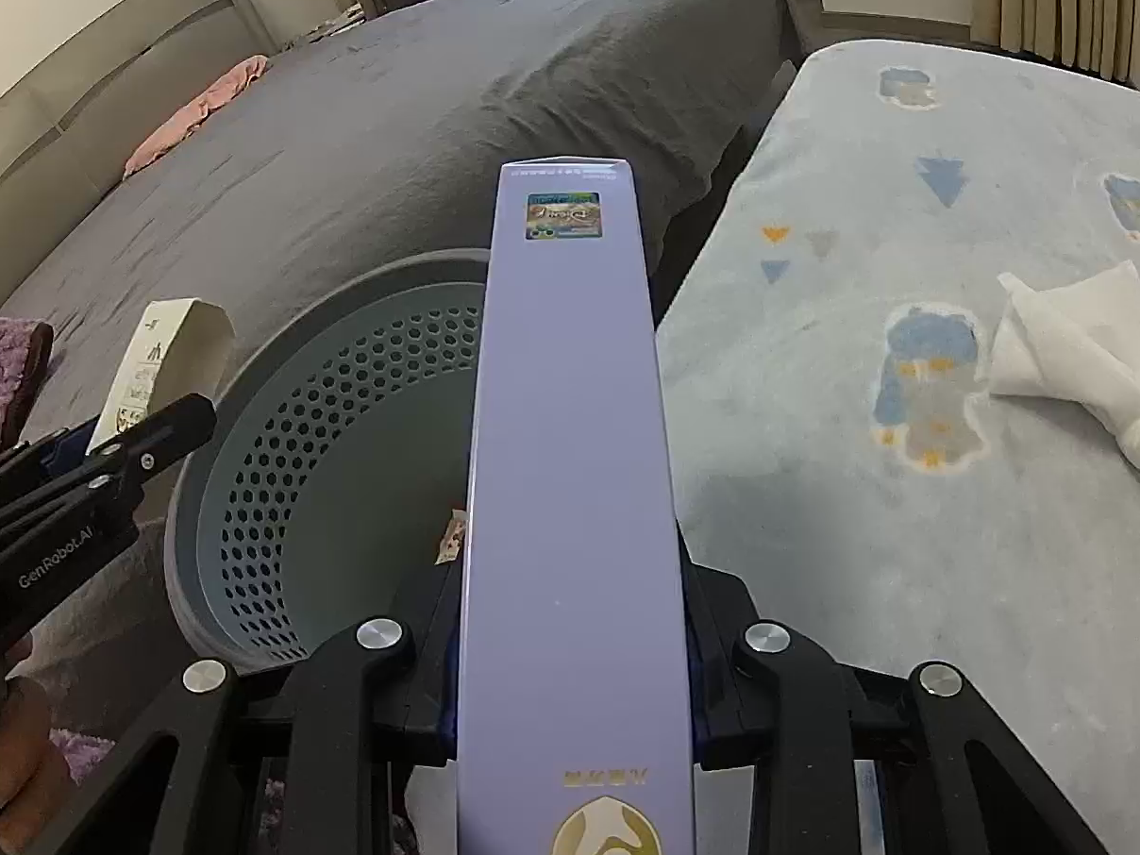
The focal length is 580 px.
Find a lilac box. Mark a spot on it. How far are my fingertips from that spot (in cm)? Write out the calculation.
Where the fingertips would meet: pixel (577, 554), depth ~ 12.9 cm
Lilac box: pixel (574, 506), depth ~ 8.7 cm
Forward = object depth - fingertip depth = 8.7 - 12.9 = -4.2 cm
Right of the fingertips ~ -0.1 cm
Down from the fingertips ~ -2.0 cm
Distance = sqrt(forward**2 + right**2 + down**2) = sqrt((-4.2)**2 + (-0.1)**2 + (-2.0)**2) = 4.7 cm
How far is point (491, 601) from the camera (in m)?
0.08
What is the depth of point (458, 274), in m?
0.34
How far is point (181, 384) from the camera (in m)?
0.18
